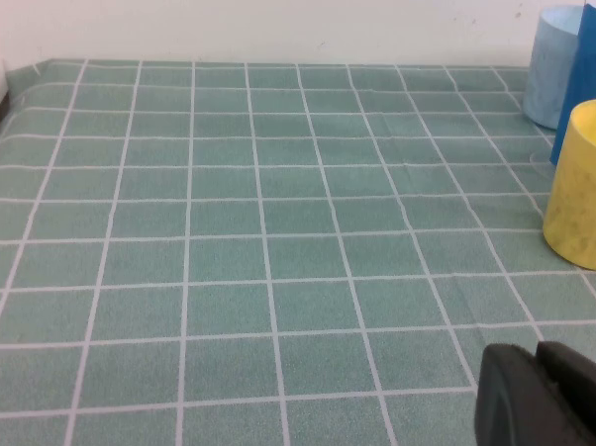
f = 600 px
Q1. How far does the light blue cup @ 550,68 lie from the point of view of this shot? A rough figure will do. Reply in plain English.
A1. The camera is 516 mm from the light blue cup @ 550,68.

Q2. I need to know: is the surface at 277,305 over 200 mm from the camera? Yes or no?
A2. Yes.

Q3. Depth reading at the yellow cup @ 583,199? A rough figure will do. Reply in plain English.
A3. It's about 373 mm away.

Q4. For the log: distance between the yellow cup @ 583,199 and the surface at 338,201? A rough figure will do. Reply in plain English.
A4. Looks like 162 mm.

